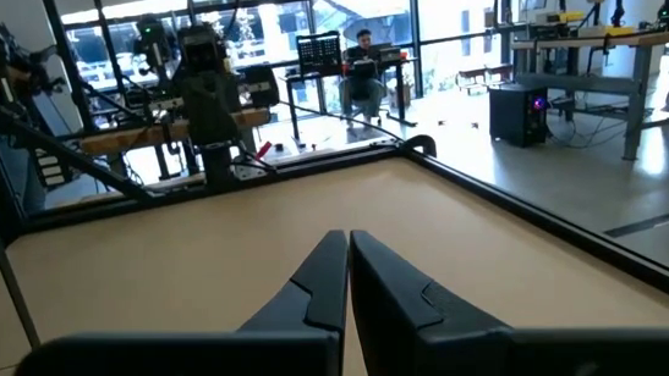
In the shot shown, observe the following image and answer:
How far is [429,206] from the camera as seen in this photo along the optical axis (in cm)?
58.1

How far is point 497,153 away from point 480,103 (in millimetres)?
1051

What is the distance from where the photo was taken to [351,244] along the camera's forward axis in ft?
0.32

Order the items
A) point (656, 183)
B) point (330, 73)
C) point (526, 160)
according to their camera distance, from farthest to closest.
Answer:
point (330, 73) → point (526, 160) → point (656, 183)

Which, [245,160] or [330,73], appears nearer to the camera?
[245,160]

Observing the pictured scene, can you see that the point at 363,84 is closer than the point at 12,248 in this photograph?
No

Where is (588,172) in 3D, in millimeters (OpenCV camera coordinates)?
(1803, -109, 2868)

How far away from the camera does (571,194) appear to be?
2.56m

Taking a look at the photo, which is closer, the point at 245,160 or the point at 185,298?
the point at 185,298

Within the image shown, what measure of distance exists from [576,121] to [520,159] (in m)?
1.06

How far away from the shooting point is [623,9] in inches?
124.16

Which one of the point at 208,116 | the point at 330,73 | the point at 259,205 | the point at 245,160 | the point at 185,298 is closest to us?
the point at 185,298

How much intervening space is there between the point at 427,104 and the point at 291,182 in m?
4.00

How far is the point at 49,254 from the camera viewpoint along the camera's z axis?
0.58 meters

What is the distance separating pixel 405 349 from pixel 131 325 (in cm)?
41.7

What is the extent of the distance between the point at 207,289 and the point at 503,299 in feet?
1.01

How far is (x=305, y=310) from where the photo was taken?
0.06m

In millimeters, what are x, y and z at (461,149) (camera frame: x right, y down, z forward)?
(1165, -355, 3697)

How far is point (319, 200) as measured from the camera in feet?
2.16

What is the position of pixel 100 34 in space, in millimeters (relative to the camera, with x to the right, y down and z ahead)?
(-1681, -1104, 2759)

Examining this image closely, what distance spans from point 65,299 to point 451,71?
460.7 cm

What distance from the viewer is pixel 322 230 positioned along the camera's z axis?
1.812 ft

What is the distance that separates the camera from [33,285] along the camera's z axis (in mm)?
497
